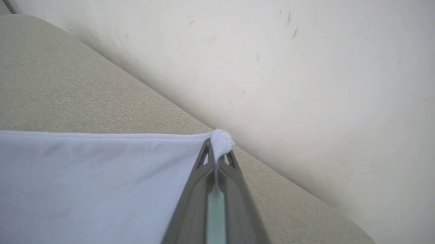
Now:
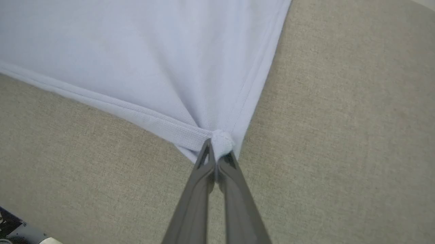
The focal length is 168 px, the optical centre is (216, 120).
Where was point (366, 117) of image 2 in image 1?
out of view
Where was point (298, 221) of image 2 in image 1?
out of view
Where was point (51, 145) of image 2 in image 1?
out of view
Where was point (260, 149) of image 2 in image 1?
out of view
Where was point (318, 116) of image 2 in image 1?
out of view
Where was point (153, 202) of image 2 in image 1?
out of view
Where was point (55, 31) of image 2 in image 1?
out of view
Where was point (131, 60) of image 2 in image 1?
out of view
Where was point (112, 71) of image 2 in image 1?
out of view
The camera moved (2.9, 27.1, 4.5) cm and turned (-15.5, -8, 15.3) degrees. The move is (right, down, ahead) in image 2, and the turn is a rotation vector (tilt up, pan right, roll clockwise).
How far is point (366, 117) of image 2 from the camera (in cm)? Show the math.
Same point in image 1: out of view, so can't triangulate
Depth: about 17.0 cm
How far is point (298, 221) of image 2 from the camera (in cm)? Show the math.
Same point in image 1: out of view, so can't triangulate
Depth: about 14.8 cm
